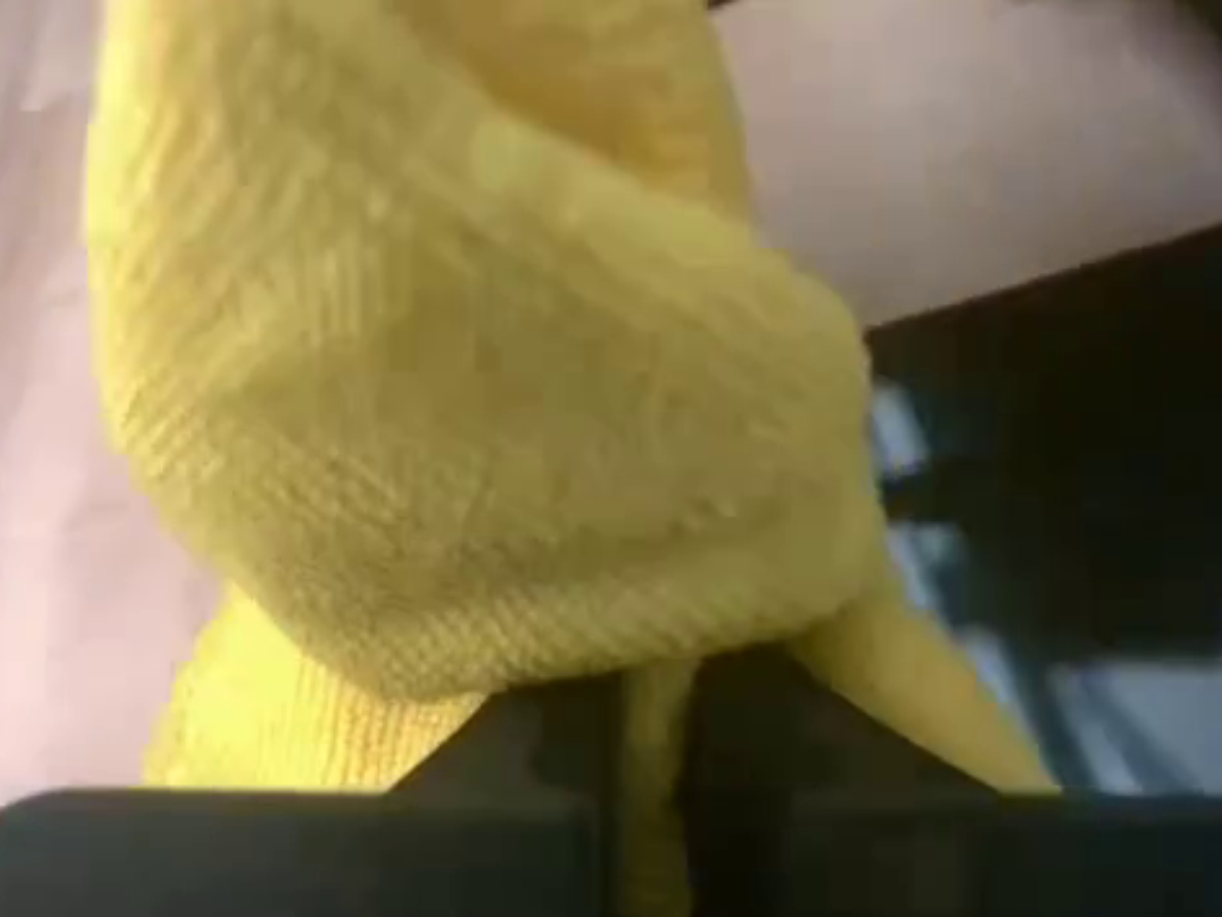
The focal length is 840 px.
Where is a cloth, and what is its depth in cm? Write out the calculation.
Location: (618, 634)
Edge pixels: (152, 495), (867, 406)
Apparent size = √((867 - 152)² + (495 - 406)²) = 721 px
Actual size ≈ 7.1 cm
Depth = focal length × actual size / apparent size = 840 × 7.1 / 721 = 8.3 cm
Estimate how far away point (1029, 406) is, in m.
0.108
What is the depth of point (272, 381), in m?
0.076
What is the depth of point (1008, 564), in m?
0.102
